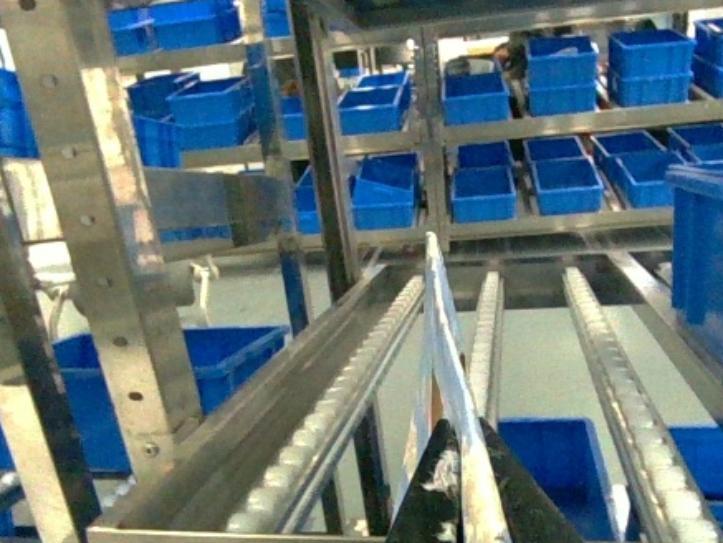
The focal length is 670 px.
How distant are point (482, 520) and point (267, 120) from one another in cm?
107.0

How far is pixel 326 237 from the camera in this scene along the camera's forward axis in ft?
3.70

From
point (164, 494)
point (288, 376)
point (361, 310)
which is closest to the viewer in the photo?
point (164, 494)

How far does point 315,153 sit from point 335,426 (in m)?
0.55

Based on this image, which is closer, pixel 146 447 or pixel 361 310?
pixel 146 447

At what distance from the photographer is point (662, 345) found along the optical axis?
74.9 centimetres

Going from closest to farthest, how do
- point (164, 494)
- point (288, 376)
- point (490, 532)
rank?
point (490, 532), point (164, 494), point (288, 376)

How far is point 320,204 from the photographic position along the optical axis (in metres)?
1.12

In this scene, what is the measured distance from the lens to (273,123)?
1105 millimetres

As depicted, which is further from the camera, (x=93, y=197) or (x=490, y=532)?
(x=93, y=197)

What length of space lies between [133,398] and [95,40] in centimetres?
28.8

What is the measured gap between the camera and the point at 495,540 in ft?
0.23

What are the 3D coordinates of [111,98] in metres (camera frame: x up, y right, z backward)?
(0.132, -0.190, -0.522)

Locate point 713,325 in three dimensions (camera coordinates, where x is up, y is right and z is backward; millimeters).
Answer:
(-53, 348, -635)

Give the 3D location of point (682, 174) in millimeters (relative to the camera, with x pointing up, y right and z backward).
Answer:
(101, 333, -674)

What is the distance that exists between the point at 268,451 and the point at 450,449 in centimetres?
58.9

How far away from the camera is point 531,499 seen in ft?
0.24

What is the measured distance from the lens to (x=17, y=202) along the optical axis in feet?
1.80

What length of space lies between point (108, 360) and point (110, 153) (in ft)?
0.56

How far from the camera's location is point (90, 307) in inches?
21.84

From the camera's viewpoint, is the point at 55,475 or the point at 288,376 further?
the point at 288,376

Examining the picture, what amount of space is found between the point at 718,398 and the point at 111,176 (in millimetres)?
545

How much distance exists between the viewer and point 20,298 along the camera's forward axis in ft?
1.82
